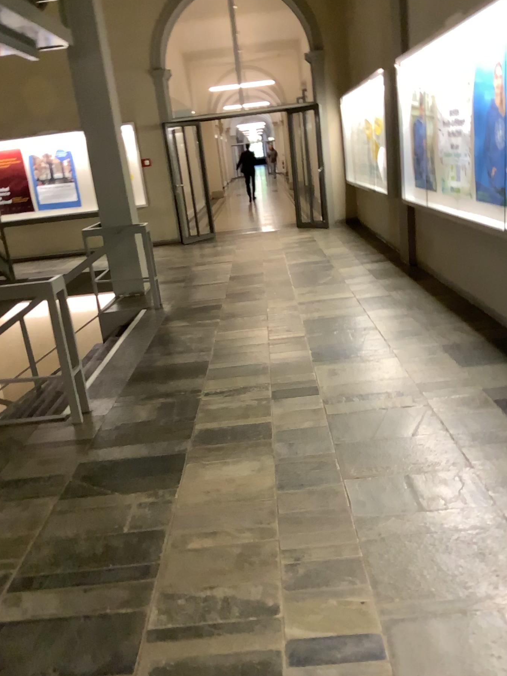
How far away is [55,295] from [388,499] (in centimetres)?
219

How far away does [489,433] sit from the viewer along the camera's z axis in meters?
2.93

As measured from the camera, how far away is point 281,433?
10.6 feet

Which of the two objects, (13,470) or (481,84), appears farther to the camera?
(481,84)

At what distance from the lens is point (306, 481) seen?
2.73 meters

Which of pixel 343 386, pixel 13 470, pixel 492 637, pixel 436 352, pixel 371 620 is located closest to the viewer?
pixel 492 637

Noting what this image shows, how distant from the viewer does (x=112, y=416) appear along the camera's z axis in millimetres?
3726

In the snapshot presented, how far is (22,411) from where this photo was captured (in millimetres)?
4023

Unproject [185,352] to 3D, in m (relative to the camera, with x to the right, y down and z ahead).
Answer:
(-0.54, 0.11, 4.76)

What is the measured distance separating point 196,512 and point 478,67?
3581 millimetres

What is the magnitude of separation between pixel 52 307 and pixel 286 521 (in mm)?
1898

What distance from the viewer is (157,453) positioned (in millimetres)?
3185

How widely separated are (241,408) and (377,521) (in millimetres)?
1380

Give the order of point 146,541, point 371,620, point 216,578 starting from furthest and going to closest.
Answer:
point 146,541 → point 216,578 → point 371,620

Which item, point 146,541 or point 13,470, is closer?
point 146,541

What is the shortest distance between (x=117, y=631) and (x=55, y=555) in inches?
22.7

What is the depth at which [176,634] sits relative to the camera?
1.93 metres

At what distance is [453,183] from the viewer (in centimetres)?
488

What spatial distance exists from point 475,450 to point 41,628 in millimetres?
1969

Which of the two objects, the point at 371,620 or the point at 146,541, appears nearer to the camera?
the point at 371,620

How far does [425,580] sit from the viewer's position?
6.69 ft

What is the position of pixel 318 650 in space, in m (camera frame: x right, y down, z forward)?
(0.19, 0.94, 1.80)

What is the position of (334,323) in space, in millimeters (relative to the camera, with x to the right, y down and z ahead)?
(677, -117, 4969)
